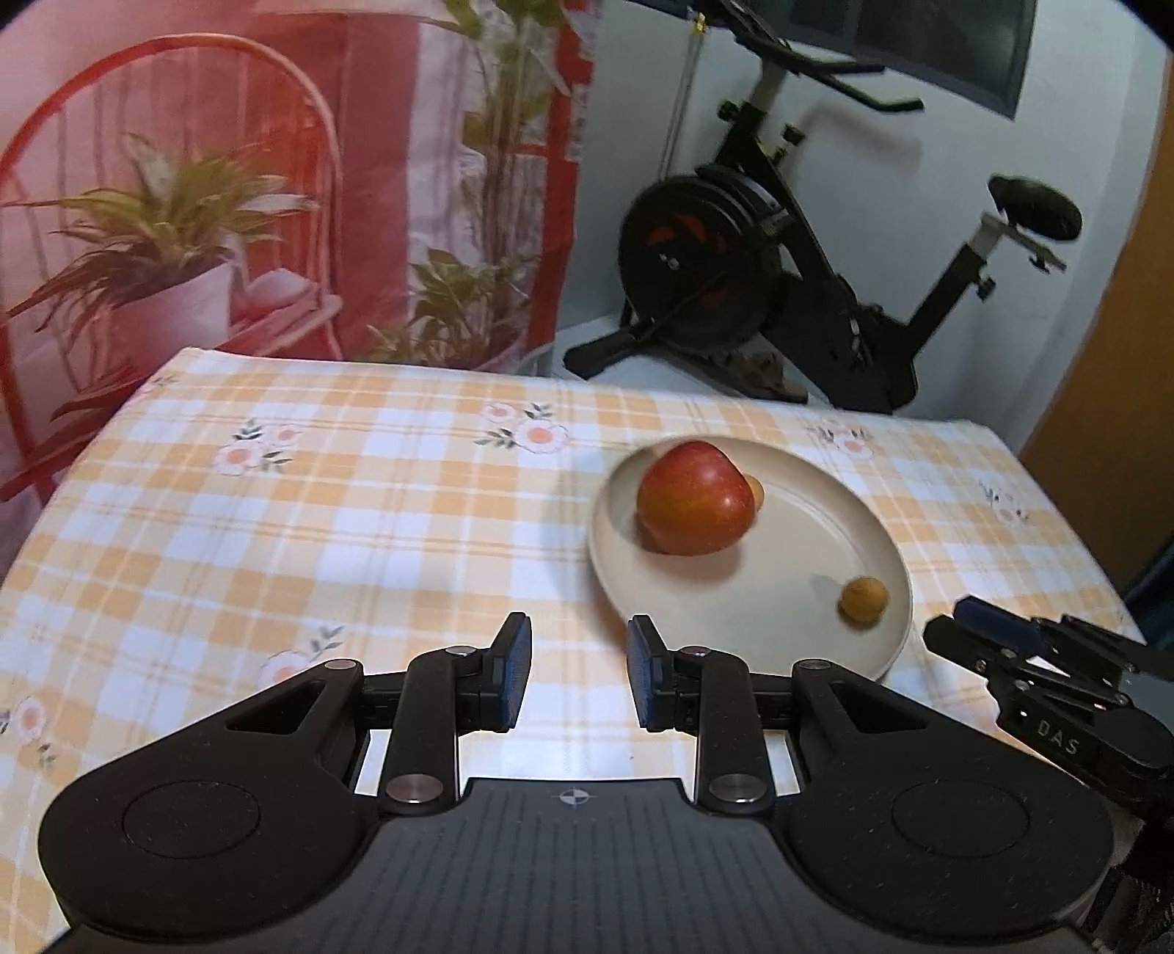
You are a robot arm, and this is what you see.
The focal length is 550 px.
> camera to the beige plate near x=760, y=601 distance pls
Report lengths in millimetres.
The beige plate near x=760, y=601 lies at roughly 293 mm from the camera.
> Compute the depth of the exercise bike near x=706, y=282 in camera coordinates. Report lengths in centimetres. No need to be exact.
Along the camera's viewing axis, the exercise bike near x=706, y=282 is 125 cm out.
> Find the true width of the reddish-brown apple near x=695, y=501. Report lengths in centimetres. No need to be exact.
The true width of the reddish-brown apple near x=695, y=501 is 6 cm.
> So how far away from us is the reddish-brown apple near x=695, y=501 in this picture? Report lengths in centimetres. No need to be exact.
The reddish-brown apple near x=695, y=501 appears at a camera distance of 28 cm.
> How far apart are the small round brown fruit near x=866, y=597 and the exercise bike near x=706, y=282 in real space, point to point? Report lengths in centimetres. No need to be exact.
distance from the small round brown fruit near x=866, y=597 to the exercise bike near x=706, y=282 is roughly 115 cm
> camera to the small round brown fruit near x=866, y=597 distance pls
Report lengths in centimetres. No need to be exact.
The small round brown fruit near x=866, y=597 has a depth from the camera of 27 cm.
